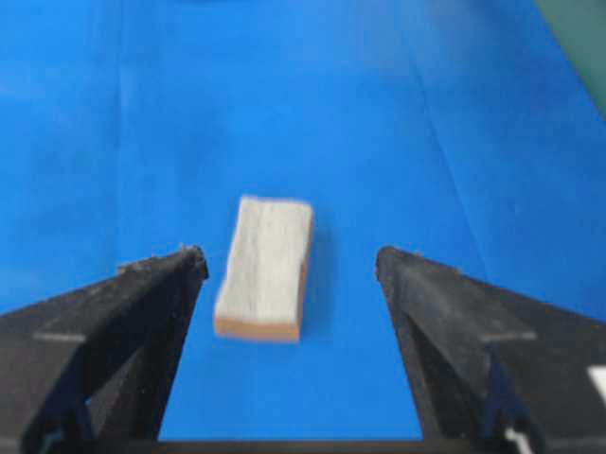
Q1. Is it point (178,425) or point (486,107) that's farther from the camera? Format: JSON
A1. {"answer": "point (486,107)"}

Q2. distance camera point (423,233)
[millimetres] Format: JSON
A2. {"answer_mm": 444}

Q3. Depth reading at point (435,152)? [millimetres] Format: JSON
A3. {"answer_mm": 495}

Q4. Let me know whether point (397,201) is farther from the camera than 820 millimetres. Format: JSON
A4. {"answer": false}

Q5. What distance is point (474,115) from the camera at? [millimetres] Format: JSON
A5. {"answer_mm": 520}

Q6. At what distance from the camera does point (321,296) appear? [millimetres] Format: JSON
A6. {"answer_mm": 410}

Q7. How far would I have to move to get from point (321,296) to point (435,152) in a straight line? [millimetres] Format: JSON
A7. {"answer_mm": 166}

Q8. Tell me the distance between point (397,201) and point (474,115). [millimetres] Format: JSON
A8. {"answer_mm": 122}

